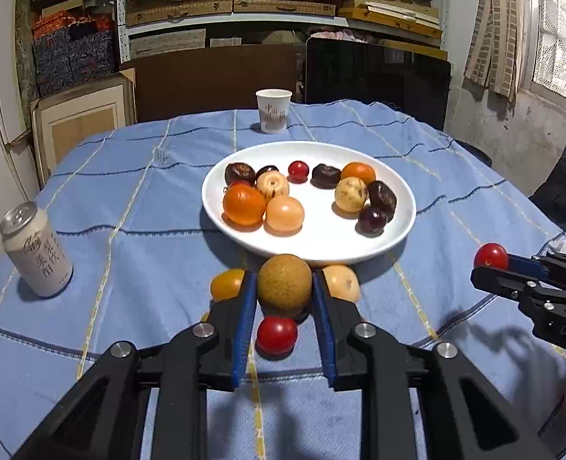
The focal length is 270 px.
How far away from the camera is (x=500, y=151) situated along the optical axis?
3.854 ft

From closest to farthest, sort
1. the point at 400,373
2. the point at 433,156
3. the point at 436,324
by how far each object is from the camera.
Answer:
the point at 400,373 → the point at 436,324 → the point at 433,156

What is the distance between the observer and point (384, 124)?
61.6cm

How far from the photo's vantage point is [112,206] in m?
0.33

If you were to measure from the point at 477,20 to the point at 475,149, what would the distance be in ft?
2.71

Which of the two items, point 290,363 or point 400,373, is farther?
point 290,363

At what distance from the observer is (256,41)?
1.16m

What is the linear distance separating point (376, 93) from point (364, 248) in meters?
1.32

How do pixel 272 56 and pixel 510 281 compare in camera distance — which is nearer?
pixel 510 281

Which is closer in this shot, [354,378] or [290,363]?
[354,378]

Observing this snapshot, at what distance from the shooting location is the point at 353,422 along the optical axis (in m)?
0.15

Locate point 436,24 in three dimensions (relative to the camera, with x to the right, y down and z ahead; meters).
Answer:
(0.972, -1.266, 1.118)

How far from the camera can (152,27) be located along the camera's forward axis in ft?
3.00

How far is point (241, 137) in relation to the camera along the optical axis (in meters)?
0.51

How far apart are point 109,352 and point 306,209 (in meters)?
0.28

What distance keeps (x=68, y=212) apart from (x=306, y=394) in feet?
1.26

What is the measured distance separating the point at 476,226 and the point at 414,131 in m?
0.32

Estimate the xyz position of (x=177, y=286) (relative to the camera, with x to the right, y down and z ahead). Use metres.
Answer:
(-0.100, 0.054, 0.241)

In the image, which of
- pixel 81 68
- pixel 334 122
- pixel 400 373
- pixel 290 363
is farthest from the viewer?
pixel 81 68

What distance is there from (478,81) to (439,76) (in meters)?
0.28

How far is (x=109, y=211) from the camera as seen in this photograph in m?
0.32

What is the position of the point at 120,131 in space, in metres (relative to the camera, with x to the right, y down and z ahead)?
(-0.396, -0.233, 0.543)

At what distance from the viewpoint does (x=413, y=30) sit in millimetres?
1126
